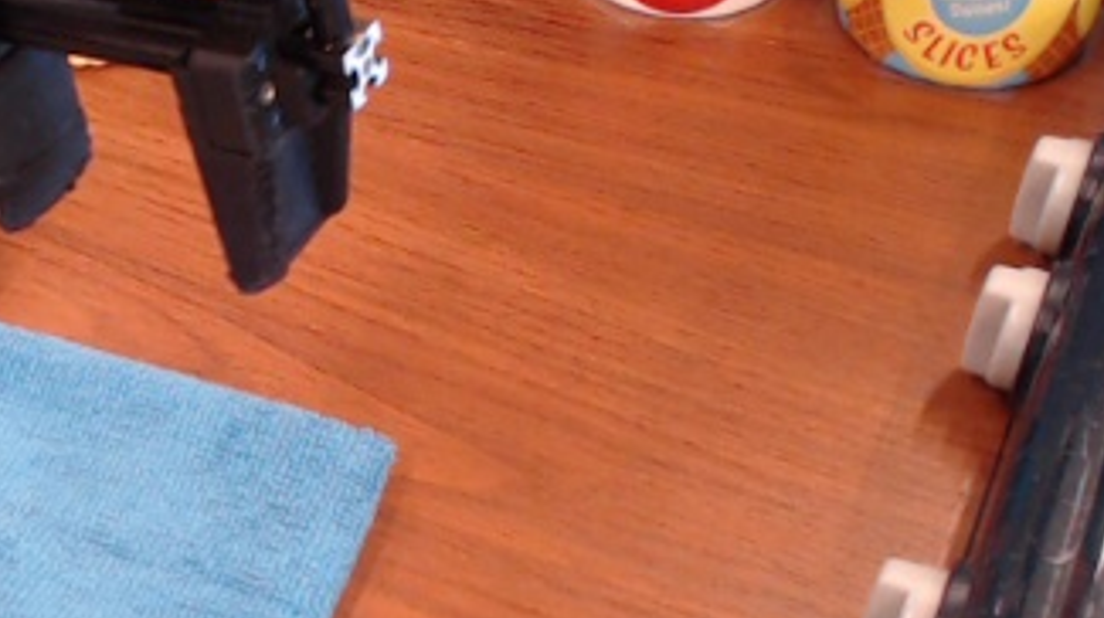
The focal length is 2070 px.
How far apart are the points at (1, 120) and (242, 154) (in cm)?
6.3
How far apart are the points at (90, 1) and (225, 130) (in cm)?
3.5
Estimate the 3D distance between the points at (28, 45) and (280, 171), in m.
0.068
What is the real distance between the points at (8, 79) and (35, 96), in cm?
0.8
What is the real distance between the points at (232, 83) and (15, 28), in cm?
5.4
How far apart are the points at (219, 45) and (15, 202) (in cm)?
7.5
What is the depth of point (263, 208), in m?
0.322
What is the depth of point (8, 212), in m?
0.368
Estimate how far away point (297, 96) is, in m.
0.314
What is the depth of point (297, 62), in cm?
30.9
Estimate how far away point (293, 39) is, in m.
0.309
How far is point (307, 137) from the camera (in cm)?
33.6
